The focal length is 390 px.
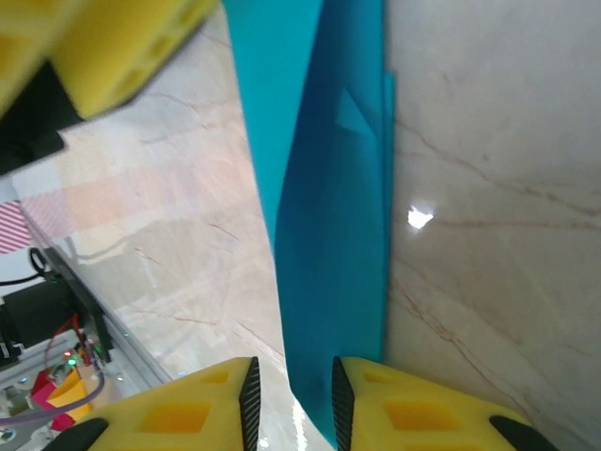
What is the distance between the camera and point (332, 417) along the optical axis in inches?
4.11

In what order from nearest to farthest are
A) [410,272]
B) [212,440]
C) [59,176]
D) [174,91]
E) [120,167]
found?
[212,440] → [410,272] → [174,91] → [120,167] → [59,176]

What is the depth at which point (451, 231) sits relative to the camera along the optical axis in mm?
69

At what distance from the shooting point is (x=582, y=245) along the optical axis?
5.5cm

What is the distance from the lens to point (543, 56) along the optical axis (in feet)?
0.169

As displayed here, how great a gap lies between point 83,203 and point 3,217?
49.3cm

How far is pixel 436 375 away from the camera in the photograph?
0.272 ft

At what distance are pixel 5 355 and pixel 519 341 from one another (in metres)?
0.455

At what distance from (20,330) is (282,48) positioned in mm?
435

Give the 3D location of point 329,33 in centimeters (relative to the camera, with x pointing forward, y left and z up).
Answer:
(7.1, -0.5, 3.5)

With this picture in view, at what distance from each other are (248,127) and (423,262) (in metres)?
0.052

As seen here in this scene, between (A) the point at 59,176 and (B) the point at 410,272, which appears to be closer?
(B) the point at 410,272

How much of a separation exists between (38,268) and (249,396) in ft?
1.670

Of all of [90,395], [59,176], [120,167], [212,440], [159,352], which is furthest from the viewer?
[90,395]

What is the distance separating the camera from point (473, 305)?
0.071 m

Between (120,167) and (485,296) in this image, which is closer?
(485,296)

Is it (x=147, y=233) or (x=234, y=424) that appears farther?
(x=147, y=233)

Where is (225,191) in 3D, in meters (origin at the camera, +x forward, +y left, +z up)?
(0.122, 0.024, 0.011)

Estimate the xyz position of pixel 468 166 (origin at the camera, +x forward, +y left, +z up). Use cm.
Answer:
(6.4, -2.7, 1.0)

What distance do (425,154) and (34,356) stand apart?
490mm

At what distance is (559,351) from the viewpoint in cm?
6.2

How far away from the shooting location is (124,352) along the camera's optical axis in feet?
1.133

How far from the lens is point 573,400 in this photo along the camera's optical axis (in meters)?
0.063
